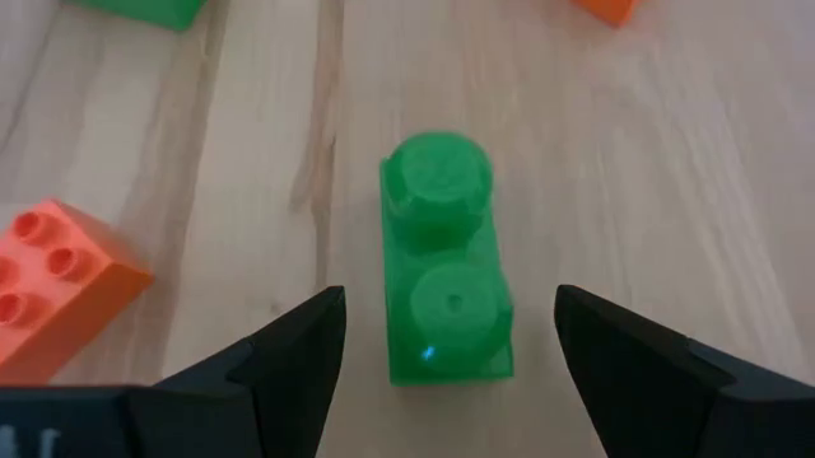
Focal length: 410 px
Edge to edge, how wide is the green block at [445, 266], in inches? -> It's about 1 inch across.
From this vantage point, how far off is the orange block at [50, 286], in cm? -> About 11 centimeters from the camera.
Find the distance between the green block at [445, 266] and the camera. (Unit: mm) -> That's 90 millimeters.
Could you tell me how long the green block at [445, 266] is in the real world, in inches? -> 2 inches.
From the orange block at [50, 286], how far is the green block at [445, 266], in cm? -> Best guess: 11 centimeters.
